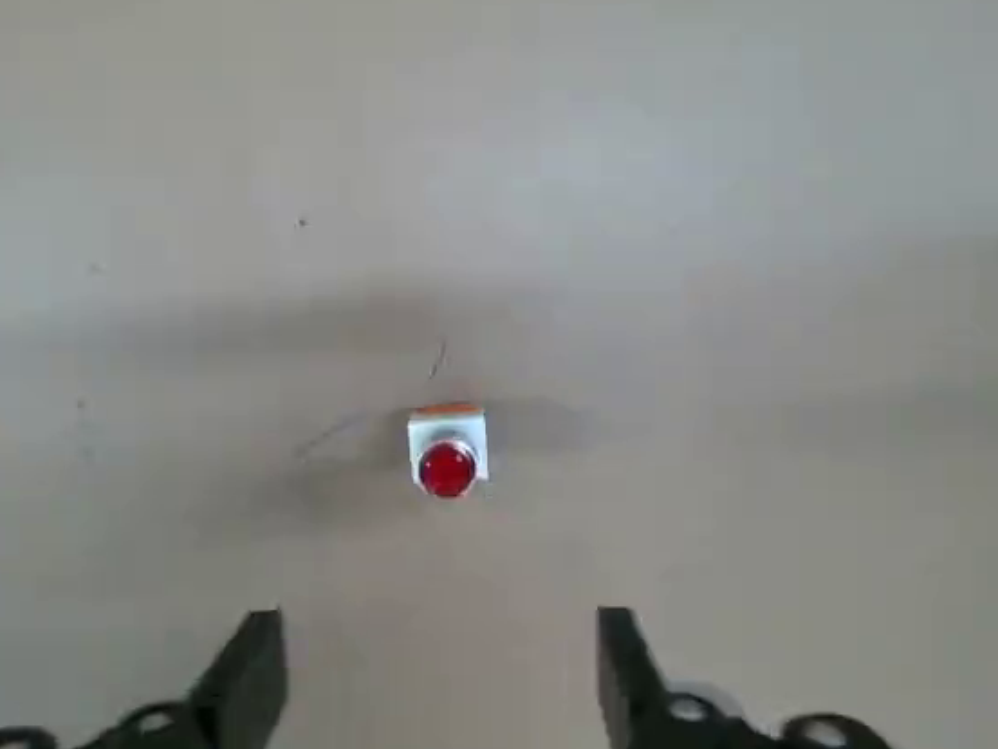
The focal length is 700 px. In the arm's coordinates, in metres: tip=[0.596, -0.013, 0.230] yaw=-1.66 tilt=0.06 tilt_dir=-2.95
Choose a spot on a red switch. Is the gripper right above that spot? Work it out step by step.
Red switch: at (450, 468)
Spot straight below the gripper: (460, 444)
Offset right in the picture ≈ -0.004 m
Offset up in the picture ≈ -0.007 m
Picture right, in the arm's axes = (cos(yaw), sin(yaw)) = (cos(-1.66), sin(-1.66)) = (-0.089, -0.996)
Picture up, in the arm's axes = (-sin(yaw), cos(yaw)) = (0.996, -0.089)
Move = offset right * picture right + offset up * picture up = -0.004 * (-0.089, -0.996) + (-0.007) * (0.996, -0.089) = (-0.007, 0.005) m
Target = tip + move = (0.596, -0.013) + (-0.007, 0.005) = (0.589, -0.008) m
Length of the move = sqrt((-0.007)^2 + 0.005^2) = 0.009 m
Lined up (within 0.02 m)? 0.009 < 0.02, so yes
